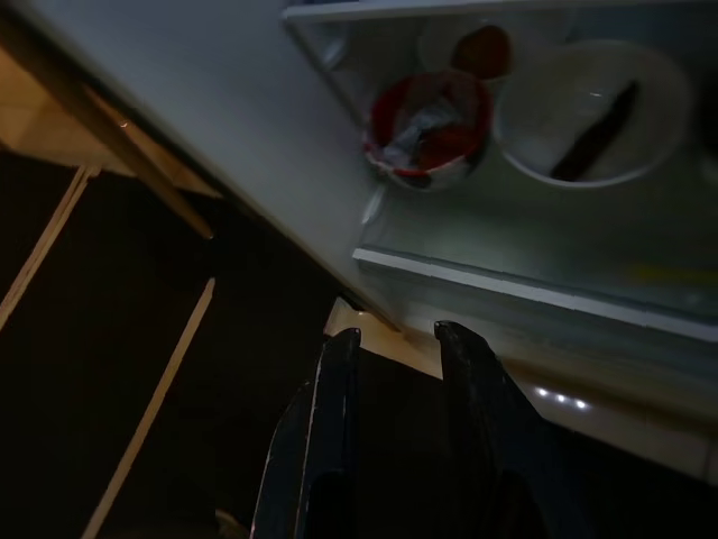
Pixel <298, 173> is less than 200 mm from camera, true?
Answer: No
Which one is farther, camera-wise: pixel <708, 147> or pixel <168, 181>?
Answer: Pixel <168, 181>
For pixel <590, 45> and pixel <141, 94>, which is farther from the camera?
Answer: Pixel <590, 45>
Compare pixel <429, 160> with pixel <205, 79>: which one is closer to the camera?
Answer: Pixel <205, 79>
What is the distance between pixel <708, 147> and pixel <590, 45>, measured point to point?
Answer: Roughly 129 mm
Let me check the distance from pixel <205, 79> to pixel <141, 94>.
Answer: Roughly 47 mm
